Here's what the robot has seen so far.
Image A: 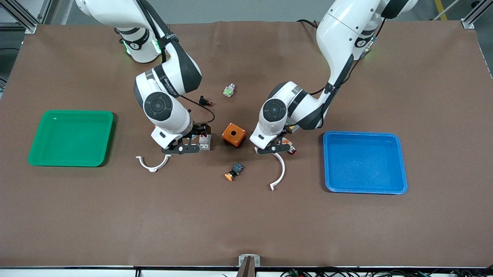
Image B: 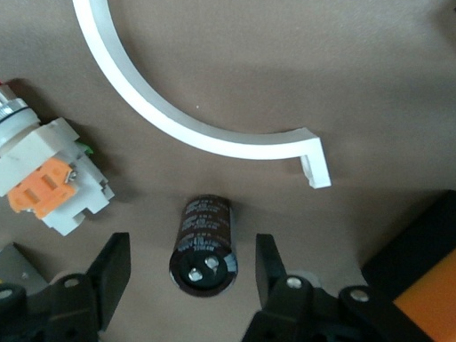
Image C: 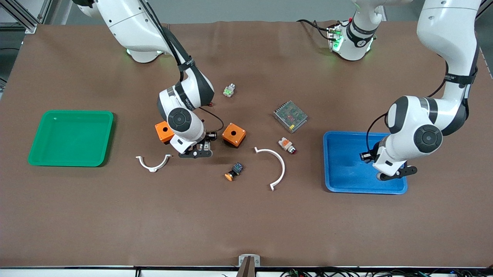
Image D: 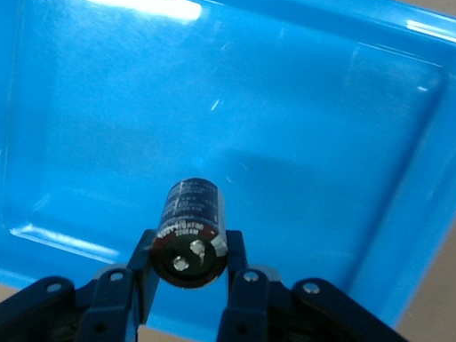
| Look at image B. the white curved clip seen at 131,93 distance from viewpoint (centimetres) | 15 |
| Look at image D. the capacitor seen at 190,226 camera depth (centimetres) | 13 |
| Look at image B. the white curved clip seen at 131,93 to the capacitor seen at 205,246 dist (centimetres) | 7 |
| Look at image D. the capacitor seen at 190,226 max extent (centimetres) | 5 |
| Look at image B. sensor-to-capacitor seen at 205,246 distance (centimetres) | 14 |
